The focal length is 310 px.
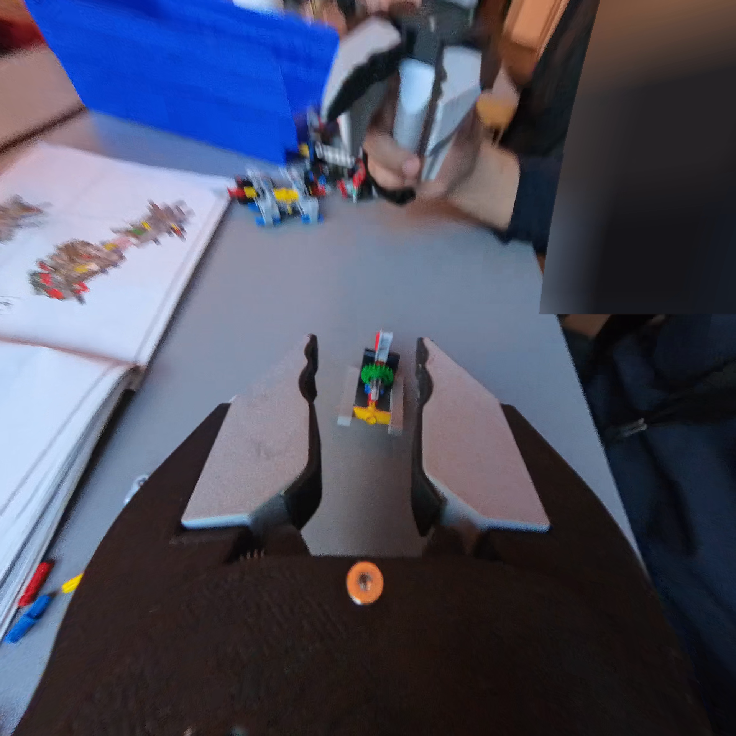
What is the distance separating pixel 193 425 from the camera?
0.191 meters

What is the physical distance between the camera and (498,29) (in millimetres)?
4046

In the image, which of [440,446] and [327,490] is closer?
[440,446]

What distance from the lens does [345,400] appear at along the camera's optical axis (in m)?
0.204

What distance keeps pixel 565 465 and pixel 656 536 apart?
9.46 inches

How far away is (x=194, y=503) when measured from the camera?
0.216 feet

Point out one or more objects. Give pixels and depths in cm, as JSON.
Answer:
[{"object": "green toothed gear", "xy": [377, 373], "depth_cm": 20.2}, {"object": "blue box", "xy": [186, 75], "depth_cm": 33.4}, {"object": "smooth grey table", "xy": [255, 303], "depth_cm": 25.6}, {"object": "larger blocky model", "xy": [284, 199], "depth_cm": 31.6}]

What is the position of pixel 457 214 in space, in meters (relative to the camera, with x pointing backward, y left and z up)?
(-0.402, -0.116, 0.199)

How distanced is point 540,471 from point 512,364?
21.2 centimetres

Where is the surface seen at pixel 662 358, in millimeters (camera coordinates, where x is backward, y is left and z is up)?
(-270, -258, 9)

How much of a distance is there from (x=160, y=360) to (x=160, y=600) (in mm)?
198

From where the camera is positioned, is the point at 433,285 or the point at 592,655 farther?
the point at 433,285

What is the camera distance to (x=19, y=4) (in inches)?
94.89

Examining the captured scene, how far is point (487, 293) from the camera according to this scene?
12.49 inches

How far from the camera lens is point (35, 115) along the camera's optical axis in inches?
14.30

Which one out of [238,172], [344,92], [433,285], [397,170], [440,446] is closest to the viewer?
[440,446]

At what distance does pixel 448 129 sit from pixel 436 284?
151 millimetres

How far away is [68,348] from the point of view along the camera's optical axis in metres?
0.201
